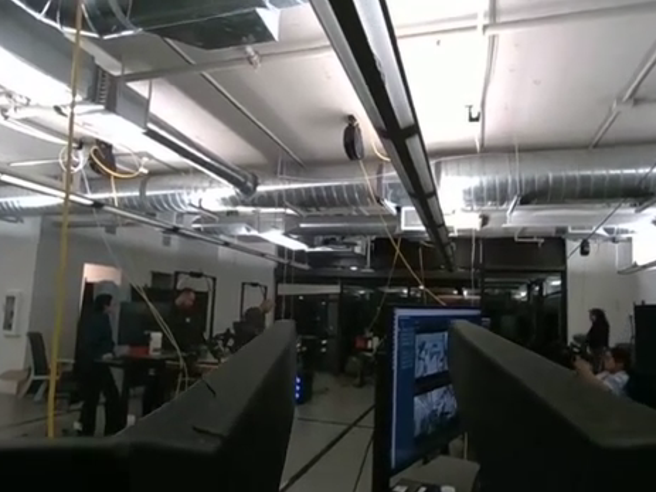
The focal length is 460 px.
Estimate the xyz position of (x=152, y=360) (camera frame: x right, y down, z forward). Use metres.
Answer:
(-1.725, 1.127, 4.453)

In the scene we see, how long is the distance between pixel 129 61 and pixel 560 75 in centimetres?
302.5

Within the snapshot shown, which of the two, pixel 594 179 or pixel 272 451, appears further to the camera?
pixel 594 179

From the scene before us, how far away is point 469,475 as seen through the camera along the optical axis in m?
1.38

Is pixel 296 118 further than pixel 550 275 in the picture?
No

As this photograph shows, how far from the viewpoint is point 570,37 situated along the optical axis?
2818mm

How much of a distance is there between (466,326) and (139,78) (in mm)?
3651

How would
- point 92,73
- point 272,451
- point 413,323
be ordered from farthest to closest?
1. point 92,73
2. point 413,323
3. point 272,451

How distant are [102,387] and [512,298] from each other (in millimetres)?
4594

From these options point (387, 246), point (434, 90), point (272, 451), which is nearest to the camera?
point (272, 451)

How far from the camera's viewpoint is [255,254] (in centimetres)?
597.5

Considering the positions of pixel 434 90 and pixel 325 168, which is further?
pixel 325 168

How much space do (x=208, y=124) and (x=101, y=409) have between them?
2.96m

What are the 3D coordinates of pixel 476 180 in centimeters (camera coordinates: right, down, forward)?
(142.3, -62.3, 441.2)

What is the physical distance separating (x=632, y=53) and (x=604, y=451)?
12.052ft

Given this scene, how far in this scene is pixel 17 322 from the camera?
5.34 meters

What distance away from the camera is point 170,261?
5.75 metres

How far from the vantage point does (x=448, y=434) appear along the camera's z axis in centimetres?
141.1

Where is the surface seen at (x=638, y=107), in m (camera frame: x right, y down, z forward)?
(2.394, -1.071, 3.545)

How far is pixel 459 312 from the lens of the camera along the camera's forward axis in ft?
4.98

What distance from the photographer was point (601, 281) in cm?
526.0

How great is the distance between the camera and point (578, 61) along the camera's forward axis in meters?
3.03

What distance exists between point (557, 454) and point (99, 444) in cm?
5.9
